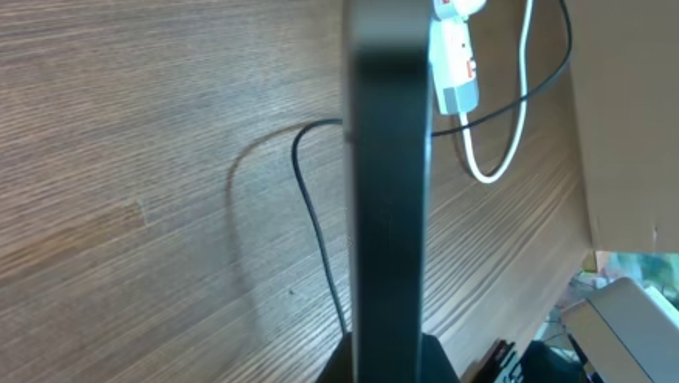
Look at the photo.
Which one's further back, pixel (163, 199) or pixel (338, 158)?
Pixel (338, 158), by depth.
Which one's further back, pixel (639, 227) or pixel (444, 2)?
Pixel (639, 227), by depth.
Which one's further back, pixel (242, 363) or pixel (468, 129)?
Pixel (468, 129), by depth.
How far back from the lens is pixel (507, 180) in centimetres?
Roughly 65 cm.
